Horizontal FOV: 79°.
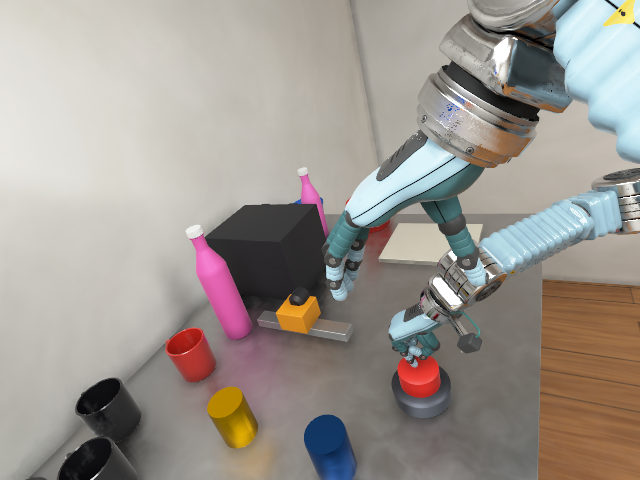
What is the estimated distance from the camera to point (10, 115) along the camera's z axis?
2.292ft

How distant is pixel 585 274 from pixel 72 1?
2.435 meters

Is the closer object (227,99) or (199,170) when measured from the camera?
(199,170)

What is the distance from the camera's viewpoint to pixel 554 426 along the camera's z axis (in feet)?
4.897

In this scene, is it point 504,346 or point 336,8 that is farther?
point 336,8

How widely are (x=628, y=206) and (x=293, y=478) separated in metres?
0.672

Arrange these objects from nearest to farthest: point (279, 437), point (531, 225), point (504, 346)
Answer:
point (531, 225) < point (279, 437) < point (504, 346)

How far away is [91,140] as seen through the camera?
0.825m

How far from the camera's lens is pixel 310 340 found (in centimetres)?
88.0

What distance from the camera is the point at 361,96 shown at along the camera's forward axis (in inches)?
80.23

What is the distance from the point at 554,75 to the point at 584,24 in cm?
4.3

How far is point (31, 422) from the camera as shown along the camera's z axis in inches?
29.24

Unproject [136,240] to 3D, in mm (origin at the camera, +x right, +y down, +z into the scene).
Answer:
(-441, 1, 925)

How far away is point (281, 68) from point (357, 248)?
50.80 inches

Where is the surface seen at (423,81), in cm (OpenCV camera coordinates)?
(51.9, -79.4, 192.7)

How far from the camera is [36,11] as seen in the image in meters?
0.729

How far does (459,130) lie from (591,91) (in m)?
0.059

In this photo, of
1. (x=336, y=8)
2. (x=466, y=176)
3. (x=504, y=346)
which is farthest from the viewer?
(x=336, y=8)

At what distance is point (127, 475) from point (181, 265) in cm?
51.5

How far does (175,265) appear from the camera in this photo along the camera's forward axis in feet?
3.367

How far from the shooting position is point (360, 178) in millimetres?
2059

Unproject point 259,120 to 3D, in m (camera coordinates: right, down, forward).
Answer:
(-0.206, -0.408, 1.312)

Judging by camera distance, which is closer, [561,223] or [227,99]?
[561,223]
